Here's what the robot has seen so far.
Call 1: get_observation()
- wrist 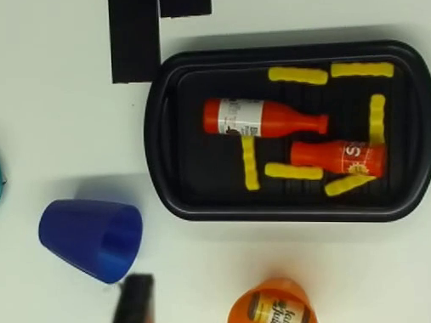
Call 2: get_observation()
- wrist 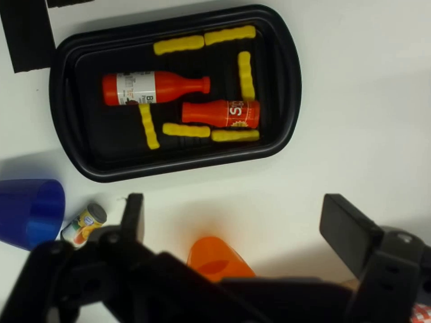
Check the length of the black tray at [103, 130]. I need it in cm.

Approx. 25.9 centimetres

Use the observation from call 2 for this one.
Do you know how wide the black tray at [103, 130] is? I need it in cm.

Approx. 15.5 centimetres

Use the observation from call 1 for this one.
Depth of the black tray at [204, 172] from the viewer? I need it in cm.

Approx. 59.9 centimetres

